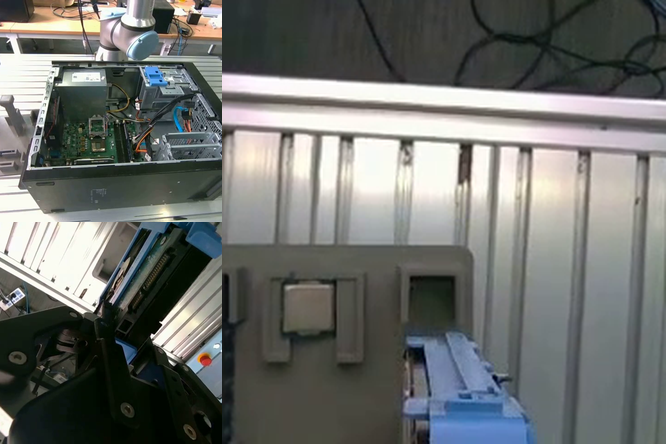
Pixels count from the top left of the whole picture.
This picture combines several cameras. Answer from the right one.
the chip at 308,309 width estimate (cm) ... 3.3
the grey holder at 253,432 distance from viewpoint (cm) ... 46.3
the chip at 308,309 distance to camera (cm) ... 45.6
